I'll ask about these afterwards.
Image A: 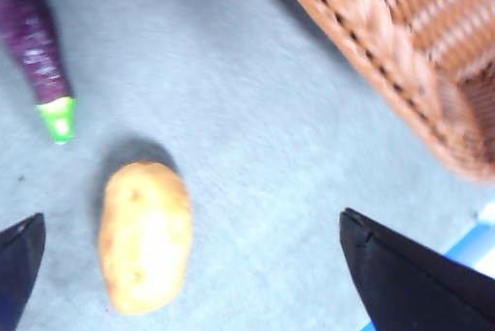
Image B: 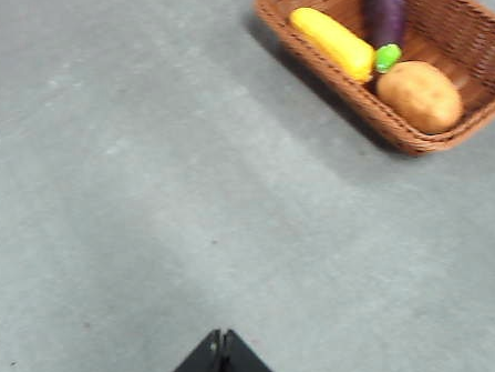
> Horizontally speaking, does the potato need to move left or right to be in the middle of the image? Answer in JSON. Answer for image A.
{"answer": "right"}
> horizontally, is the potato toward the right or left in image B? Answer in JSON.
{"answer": "right"}
